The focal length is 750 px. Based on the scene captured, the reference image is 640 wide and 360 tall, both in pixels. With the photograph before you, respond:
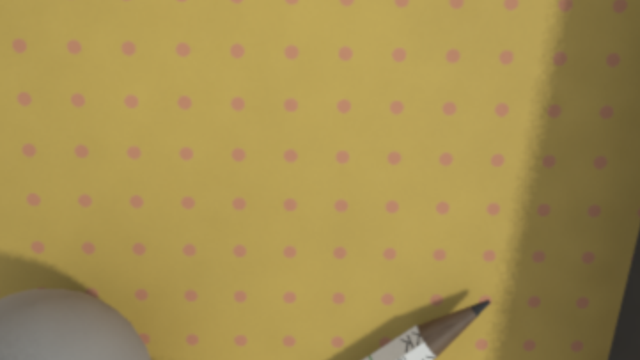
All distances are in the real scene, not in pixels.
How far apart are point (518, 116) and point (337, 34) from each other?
41mm

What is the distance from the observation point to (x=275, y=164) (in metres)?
0.156

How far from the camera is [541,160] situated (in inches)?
6.11

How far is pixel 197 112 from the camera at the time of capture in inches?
6.03

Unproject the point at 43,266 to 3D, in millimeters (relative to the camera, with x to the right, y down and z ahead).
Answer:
(-59, 19, 164)

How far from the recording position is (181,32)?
0.486ft

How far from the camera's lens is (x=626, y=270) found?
0.163m

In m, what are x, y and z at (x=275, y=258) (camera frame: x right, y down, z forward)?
(-0.009, 0.017, 0.163)

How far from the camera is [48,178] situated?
15.8cm

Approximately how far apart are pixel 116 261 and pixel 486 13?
0.093 metres

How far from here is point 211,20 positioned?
0.147 metres

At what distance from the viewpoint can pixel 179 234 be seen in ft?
0.530

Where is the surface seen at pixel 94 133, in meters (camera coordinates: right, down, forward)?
(-0.046, -0.009, 0.155)

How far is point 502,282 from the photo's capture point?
6.46 inches
